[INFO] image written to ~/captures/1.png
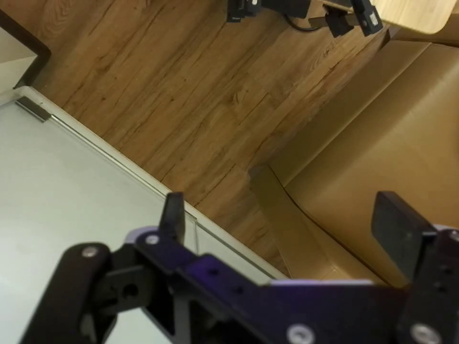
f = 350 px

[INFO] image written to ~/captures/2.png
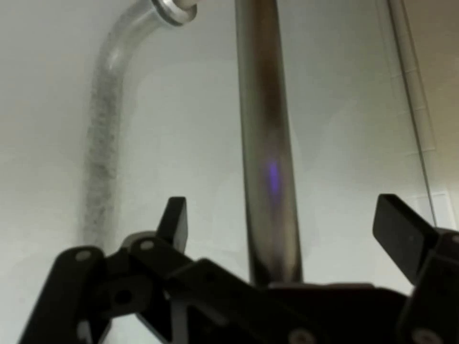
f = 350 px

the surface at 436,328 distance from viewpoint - 0.07 meters
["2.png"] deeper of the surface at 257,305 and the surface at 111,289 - The surface at 111,289
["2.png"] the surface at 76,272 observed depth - 0.10 meters
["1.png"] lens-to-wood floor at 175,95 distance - 1.24 meters
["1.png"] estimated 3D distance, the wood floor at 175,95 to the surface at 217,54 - 0.20 meters
